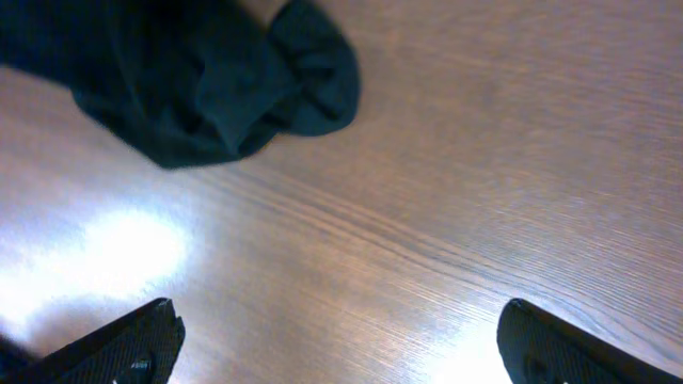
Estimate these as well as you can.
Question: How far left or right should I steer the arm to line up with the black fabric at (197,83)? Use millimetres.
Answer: Left: 139 millimetres.

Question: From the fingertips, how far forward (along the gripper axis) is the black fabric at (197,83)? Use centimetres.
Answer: 27.8 centimetres.

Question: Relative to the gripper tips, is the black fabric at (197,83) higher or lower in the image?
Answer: Higher.

